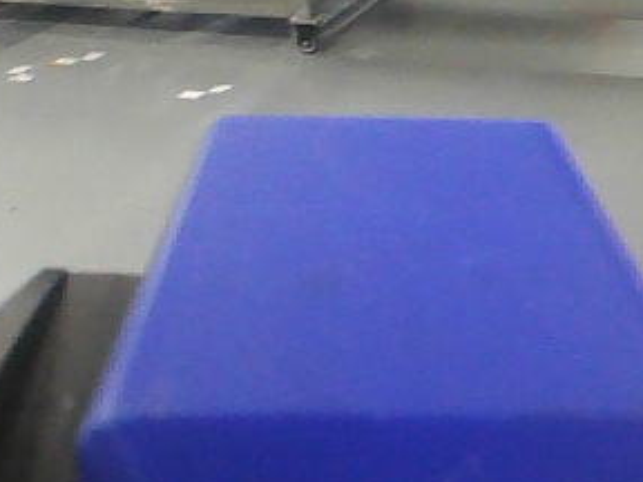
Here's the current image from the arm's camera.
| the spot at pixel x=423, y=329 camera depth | 8.0 cm |
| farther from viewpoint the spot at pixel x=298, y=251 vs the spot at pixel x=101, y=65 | The spot at pixel x=101, y=65 |
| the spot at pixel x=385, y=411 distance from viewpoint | 7.2 cm |
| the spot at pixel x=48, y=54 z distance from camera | 335.0 cm |
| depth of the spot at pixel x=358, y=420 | 7.1 cm |
